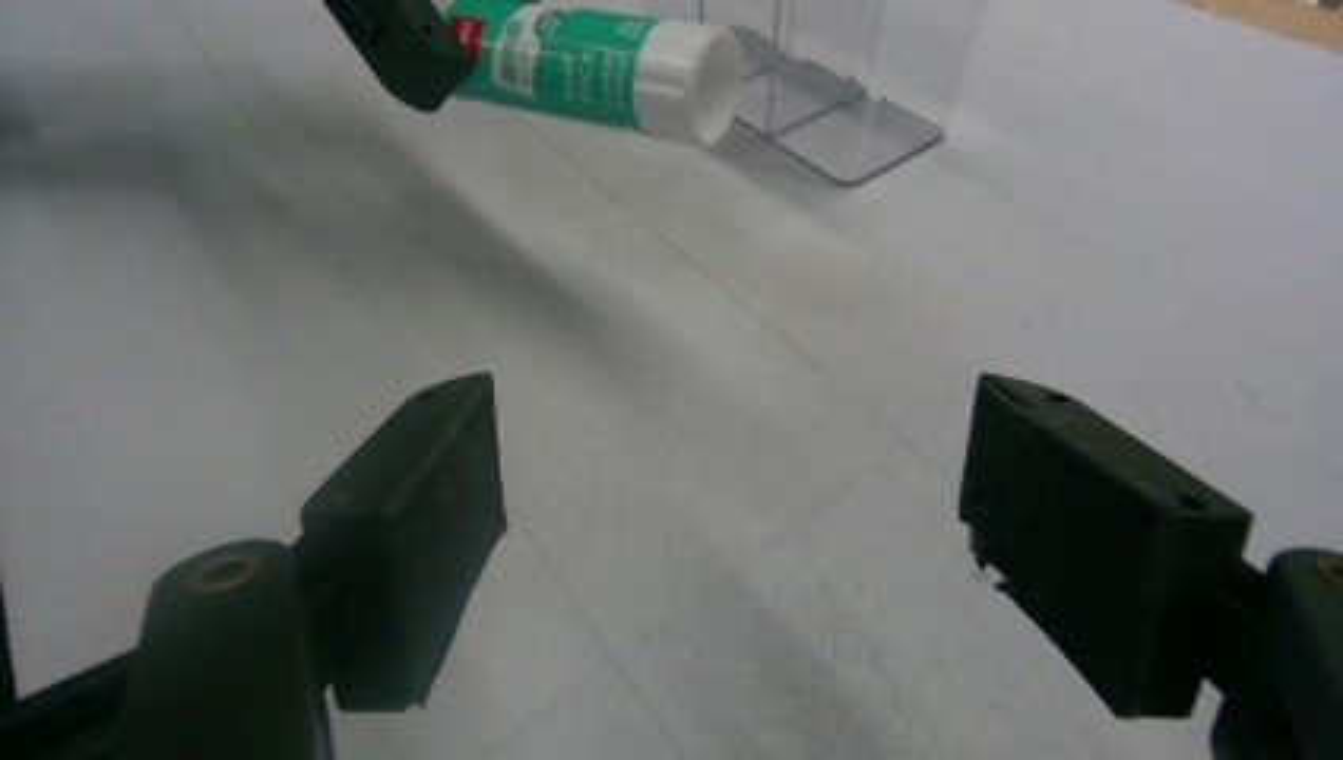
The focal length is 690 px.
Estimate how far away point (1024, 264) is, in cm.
22.2
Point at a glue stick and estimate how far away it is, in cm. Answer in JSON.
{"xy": [628, 71], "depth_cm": 15.7}
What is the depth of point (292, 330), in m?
0.22
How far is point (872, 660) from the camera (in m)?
0.15
